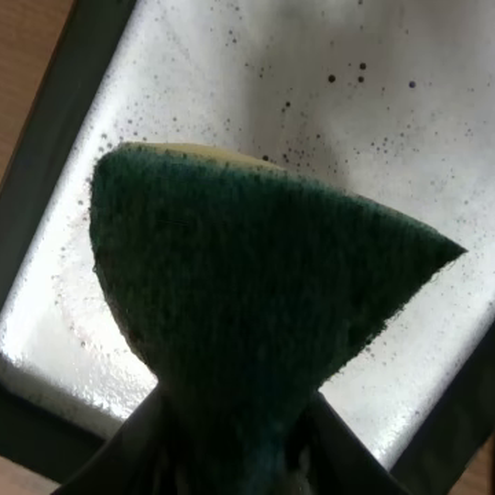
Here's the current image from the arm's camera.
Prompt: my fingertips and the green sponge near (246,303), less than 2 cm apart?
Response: no

